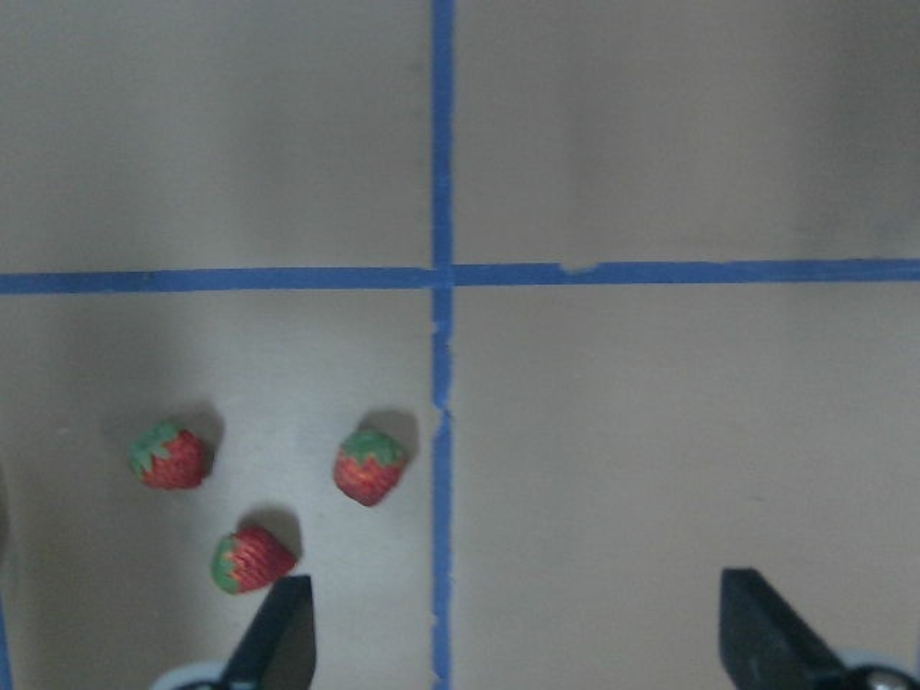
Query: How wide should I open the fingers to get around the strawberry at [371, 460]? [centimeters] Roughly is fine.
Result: 3 cm.
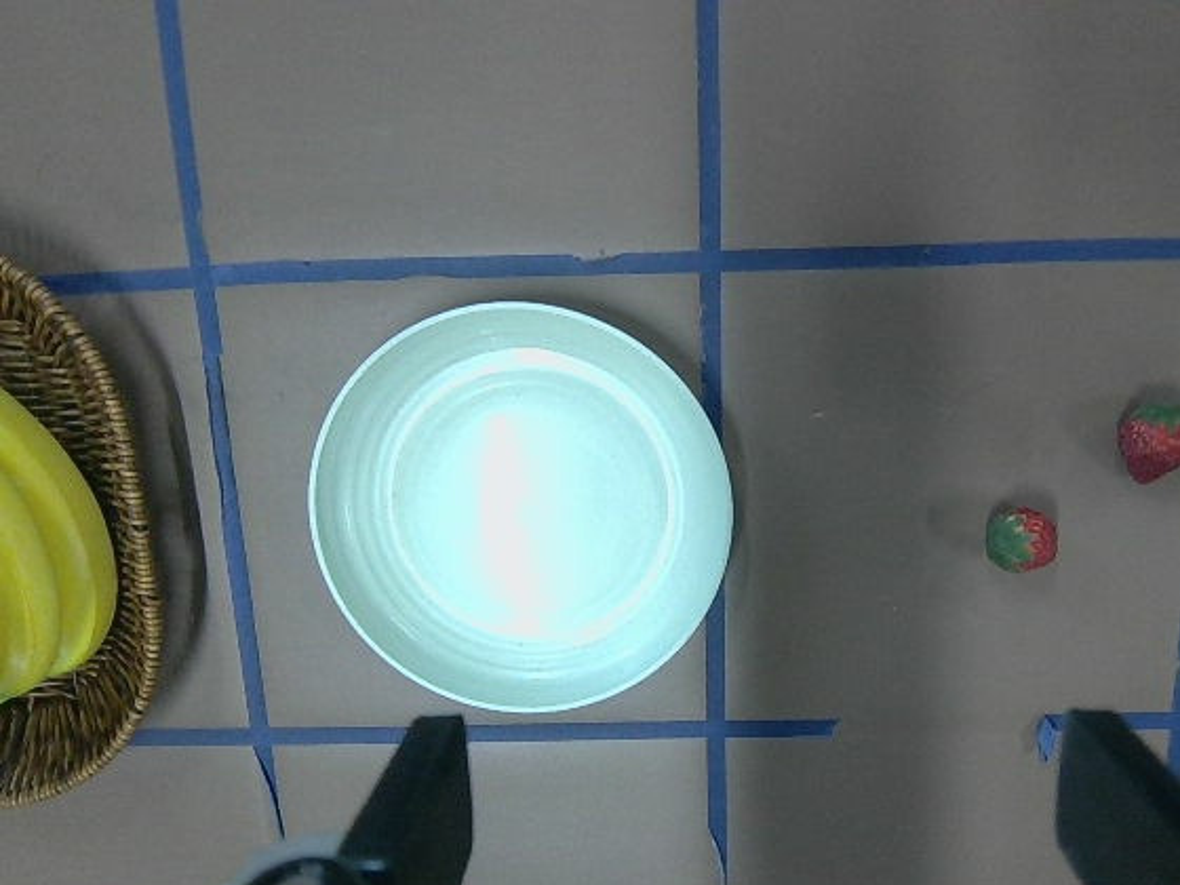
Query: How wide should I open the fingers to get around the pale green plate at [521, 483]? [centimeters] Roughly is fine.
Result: 20 cm.
